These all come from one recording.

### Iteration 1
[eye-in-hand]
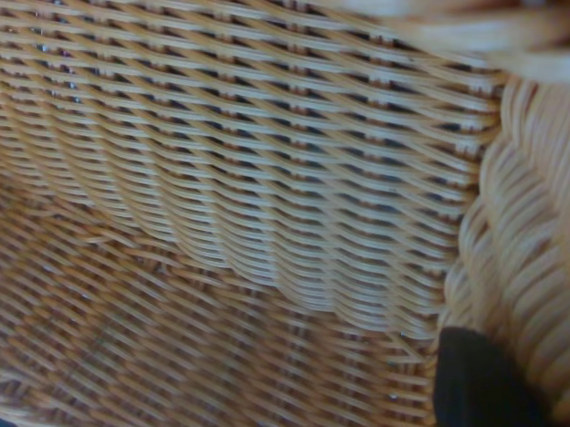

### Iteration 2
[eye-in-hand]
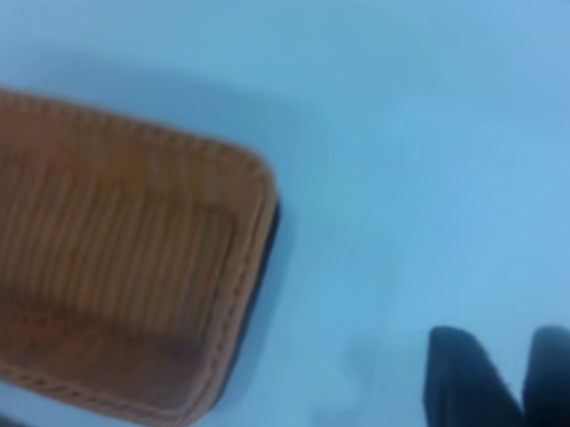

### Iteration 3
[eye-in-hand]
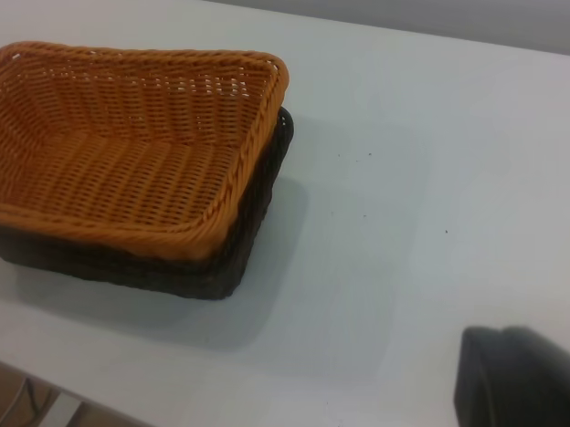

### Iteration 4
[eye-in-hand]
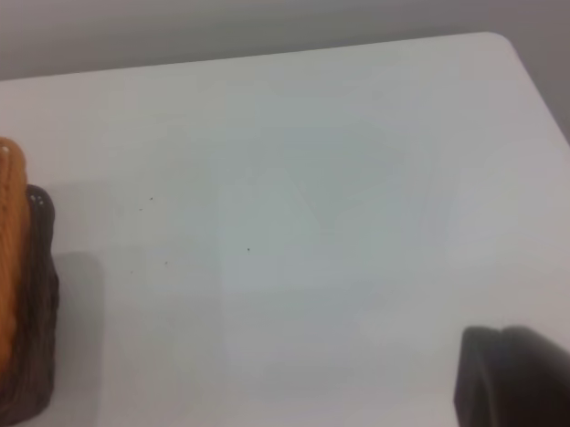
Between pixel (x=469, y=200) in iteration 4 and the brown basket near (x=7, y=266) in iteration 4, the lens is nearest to the brown basket near (x=7, y=266) in iteration 4.
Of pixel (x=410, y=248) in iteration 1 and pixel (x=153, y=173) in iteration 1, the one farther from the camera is pixel (x=153, y=173) in iteration 1.
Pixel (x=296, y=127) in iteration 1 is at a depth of 7.6 inches.
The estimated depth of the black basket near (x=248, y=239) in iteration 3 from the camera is 13.3 inches.
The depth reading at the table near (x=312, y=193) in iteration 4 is 16.0 inches.
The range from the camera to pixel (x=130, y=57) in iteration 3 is 16.1 inches.
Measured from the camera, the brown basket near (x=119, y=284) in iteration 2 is 17.7 inches away.
